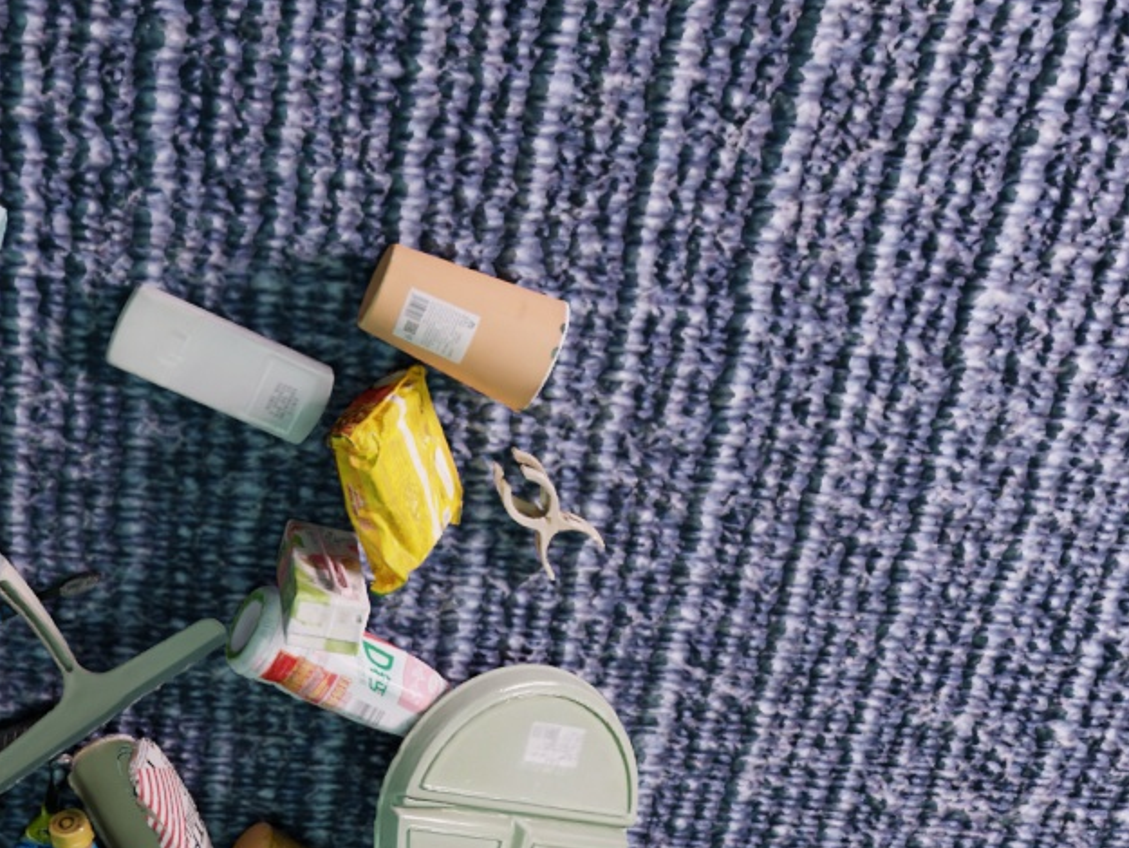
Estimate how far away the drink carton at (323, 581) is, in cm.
113.0
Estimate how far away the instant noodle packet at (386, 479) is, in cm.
111.6
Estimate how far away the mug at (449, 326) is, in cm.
107.9
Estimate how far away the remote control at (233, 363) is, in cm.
110.7
